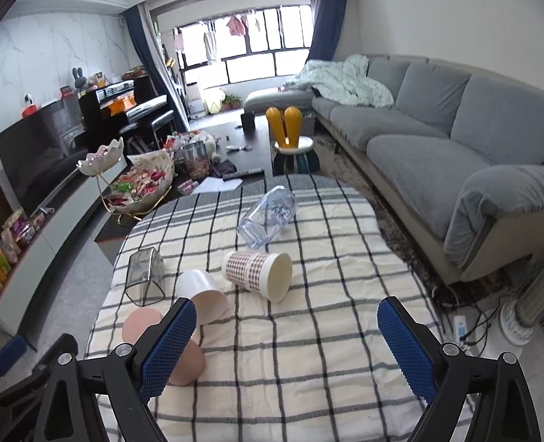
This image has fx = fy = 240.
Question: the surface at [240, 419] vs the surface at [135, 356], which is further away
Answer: surface at [240, 419]

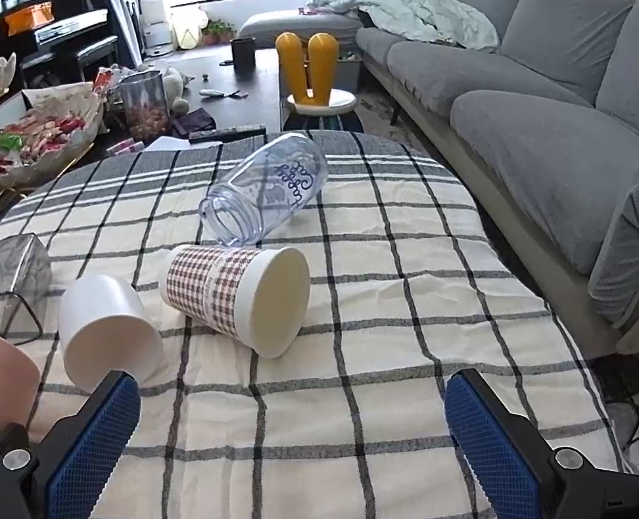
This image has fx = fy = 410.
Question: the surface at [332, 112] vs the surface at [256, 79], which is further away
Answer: surface at [332, 112]

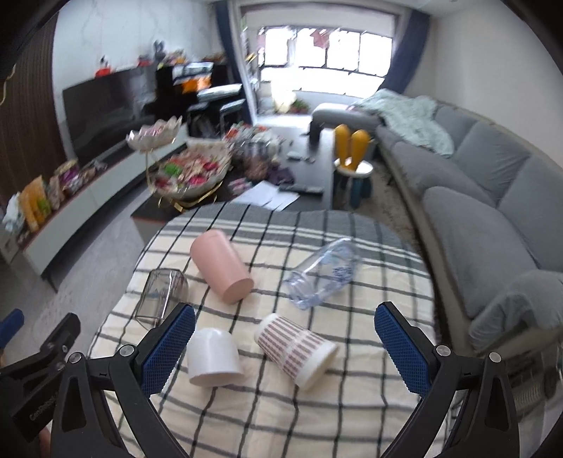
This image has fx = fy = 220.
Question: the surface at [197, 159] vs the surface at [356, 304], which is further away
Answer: surface at [197, 159]

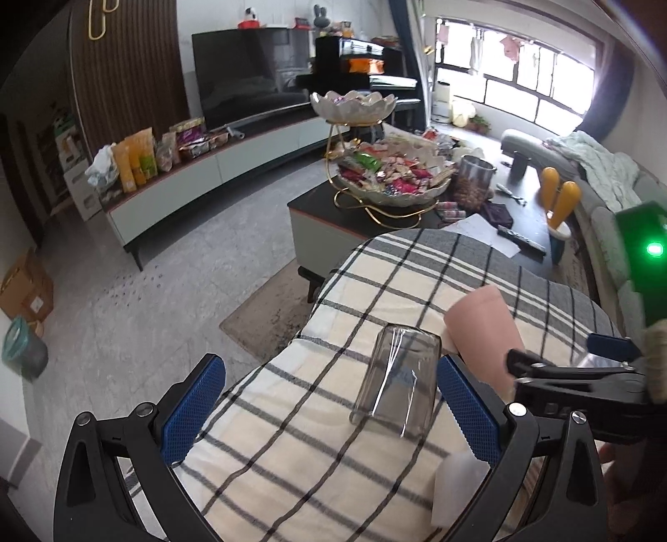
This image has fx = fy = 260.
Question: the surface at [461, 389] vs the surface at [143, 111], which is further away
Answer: surface at [143, 111]

